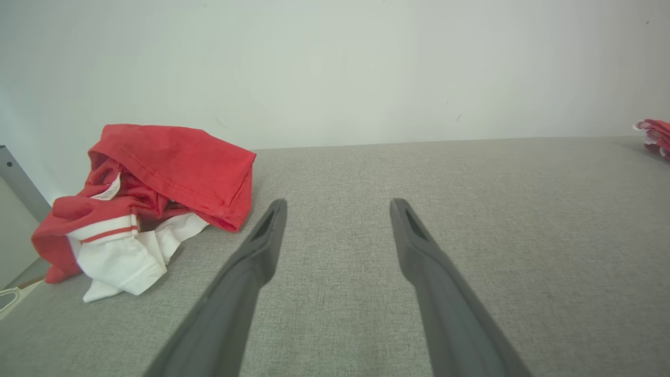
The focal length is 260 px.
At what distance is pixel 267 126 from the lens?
24.63 inches

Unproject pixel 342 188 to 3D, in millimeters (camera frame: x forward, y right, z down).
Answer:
(326, 7, -14)

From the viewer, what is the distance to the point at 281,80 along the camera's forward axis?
0.573m

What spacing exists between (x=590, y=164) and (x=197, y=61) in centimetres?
75.4

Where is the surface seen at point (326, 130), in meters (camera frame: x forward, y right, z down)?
(0.630, -0.026, -0.171)

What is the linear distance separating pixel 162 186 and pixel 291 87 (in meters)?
0.418

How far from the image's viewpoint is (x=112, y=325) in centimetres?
19.9

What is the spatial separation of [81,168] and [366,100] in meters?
0.826

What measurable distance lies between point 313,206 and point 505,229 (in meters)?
0.203

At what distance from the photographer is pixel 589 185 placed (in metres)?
0.297

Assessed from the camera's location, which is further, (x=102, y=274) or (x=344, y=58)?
(x=344, y=58)

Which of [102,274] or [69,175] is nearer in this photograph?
[102,274]

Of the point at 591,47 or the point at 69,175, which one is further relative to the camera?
the point at 69,175

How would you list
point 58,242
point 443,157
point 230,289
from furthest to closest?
point 443,157
point 58,242
point 230,289

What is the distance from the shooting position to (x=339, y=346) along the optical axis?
177mm

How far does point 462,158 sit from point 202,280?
14.68 inches

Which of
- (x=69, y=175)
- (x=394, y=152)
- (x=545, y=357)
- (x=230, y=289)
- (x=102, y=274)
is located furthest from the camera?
(x=69, y=175)

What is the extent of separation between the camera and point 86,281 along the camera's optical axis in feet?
0.795

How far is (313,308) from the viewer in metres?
0.199

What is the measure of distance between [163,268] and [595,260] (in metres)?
0.386

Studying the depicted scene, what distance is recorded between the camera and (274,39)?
0.532m

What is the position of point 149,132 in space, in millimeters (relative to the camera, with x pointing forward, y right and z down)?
(254, -194, -69)

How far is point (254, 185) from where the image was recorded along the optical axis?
0.355 meters
